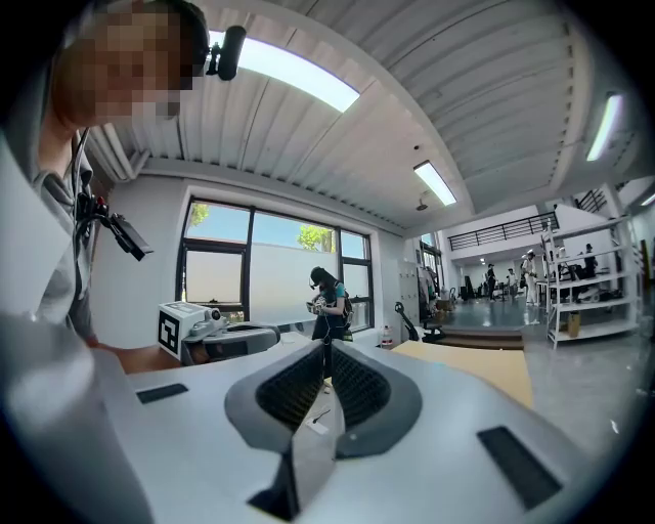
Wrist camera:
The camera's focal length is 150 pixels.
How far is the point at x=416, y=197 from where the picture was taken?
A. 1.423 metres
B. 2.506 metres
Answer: B
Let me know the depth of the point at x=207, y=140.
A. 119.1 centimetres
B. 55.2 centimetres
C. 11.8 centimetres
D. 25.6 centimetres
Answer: A
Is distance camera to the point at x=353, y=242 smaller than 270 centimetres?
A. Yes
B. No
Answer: B
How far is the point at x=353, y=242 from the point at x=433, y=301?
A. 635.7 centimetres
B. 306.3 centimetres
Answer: B
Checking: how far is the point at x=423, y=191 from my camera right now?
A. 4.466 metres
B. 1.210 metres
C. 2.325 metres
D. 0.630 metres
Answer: C
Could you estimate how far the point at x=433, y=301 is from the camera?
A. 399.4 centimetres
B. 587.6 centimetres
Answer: A
